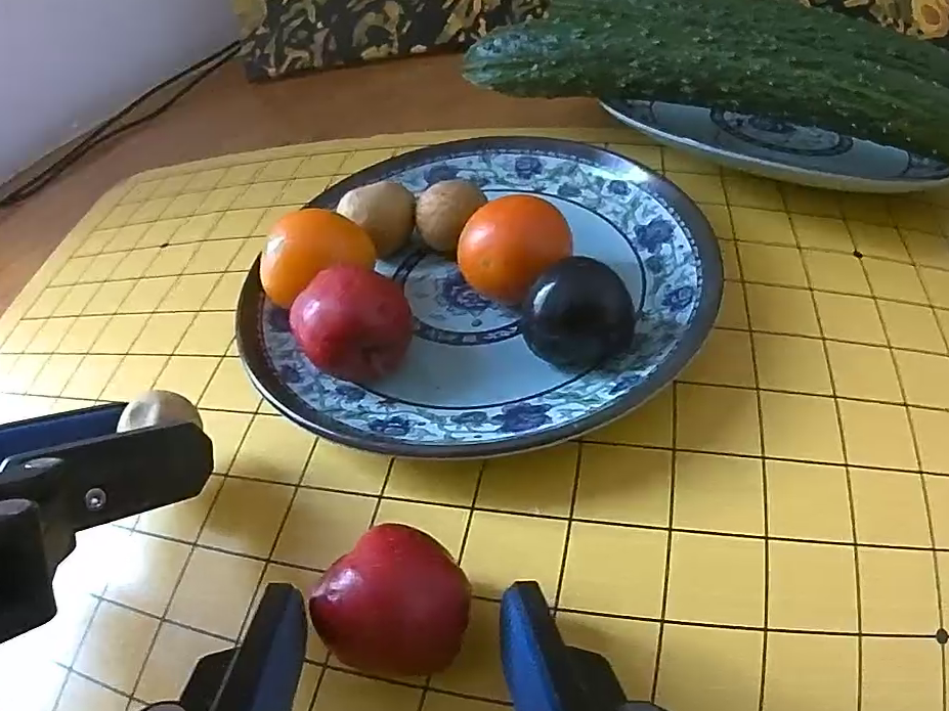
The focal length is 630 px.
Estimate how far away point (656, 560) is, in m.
0.133
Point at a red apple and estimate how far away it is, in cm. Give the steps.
Pixel: (351, 319)
Opposite edges: (300, 291), (403, 355)
Apparent size = √((403 - 300)² + (355 - 291)²) = 121 px
Physical size ≈ 3.3 cm
Depth = focal length · physical size / apparent size = 630 · 3.3 / 121 = 17.2 cm
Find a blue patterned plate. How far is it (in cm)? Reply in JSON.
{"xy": [457, 430], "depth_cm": 15.6}
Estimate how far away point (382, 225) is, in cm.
19.5
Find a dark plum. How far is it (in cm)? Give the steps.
Pixel: (578, 314)
Opposite edges: (549, 267), (606, 364)
Apparent size = √((606 - 549)² + (364 - 267)²) = 113 px
Physical size ≈ 2.9 cm
Depth = focal length · physical size / apparent size = 630 · 2.9 / 113 = 16.2 cm
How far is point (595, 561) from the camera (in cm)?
13.6
